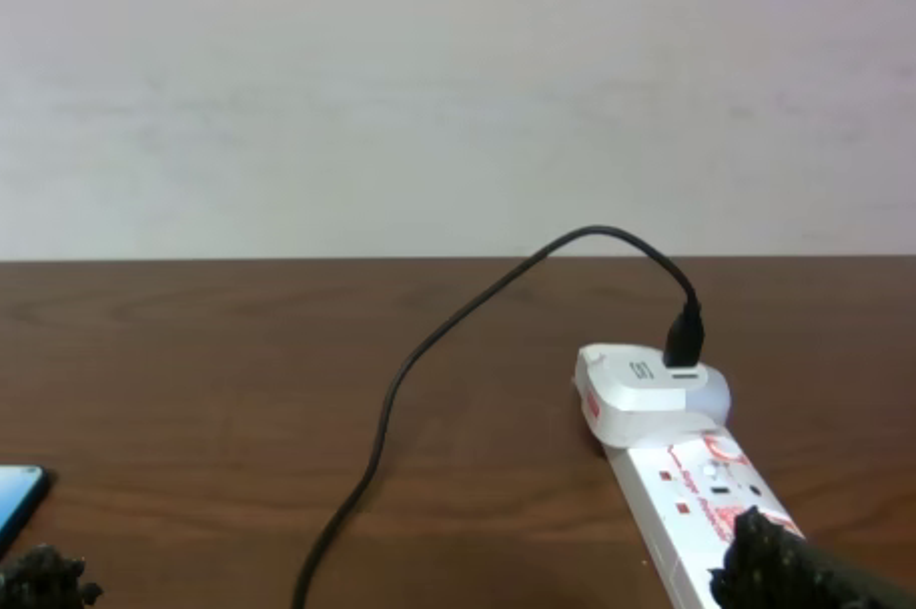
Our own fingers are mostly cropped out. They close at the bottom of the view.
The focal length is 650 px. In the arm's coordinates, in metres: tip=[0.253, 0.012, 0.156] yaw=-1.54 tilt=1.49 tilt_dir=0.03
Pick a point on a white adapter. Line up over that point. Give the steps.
White adapter: at (654, 407)
Where the gripper would land: below the picture
Offset right in the picture ~ 0.134 m
Offset up in the picture ~ 0.204 m
Picture right, in the arm's axes = (cos(yaw), sin(yaw)) = (cos(-1.54), sin(-1.54)) = (0.031, -1.000)
Picture up, in the arm's axes = (-sin(yaw), cos(yaw)) = (1.000, 0.031)
Move = offset right * picture right + offset up * picture up = 0.134 * (0.031, -1.000) + 0.204 * (1.000, 0.031) = (0.208, -0.128) m
New position = tip + move = (0.253, 0.012) + (0.208, -0.128) = (0.461, -0.116) m
Distance to move = sqrt(0.208**2 + (-0.128)**2) = 0.244 m
Lined up before the move (within 0.02 m)? 0.244 >= 0.02, so no
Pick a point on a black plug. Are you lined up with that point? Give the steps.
Black plug: at (686, 339)
Where the gripper would land: below the picture
Offset right in the picture ~ 0.154 m
Offset up in the picture ~ 0.227 m
Picture right, in the arm's axes = (cos(yaw), sin(yaw)) = (cos(-1.54), sin(-1.54)) = (0.031, -1.000)
Picture up, in the arm's axes = (-sin(yaw), cos(yaw)) = (1.000, 0.031)
Move = offset right * picture right + offset up * picture up = 0.154 * (0.031, -1.000) + 0.227 * (1.000, 0.031) = (0.232, -0.147) m
New position = tip + move = (0.253, 0.012) + (0.232, -0.147) = (0.485, -0.135) m
Distance to move = sqrt(0.232**2 + (-0.147)**2) = 0.275 m
Lined up (within 0.02 m)? 0.275 >= 0.02, so no
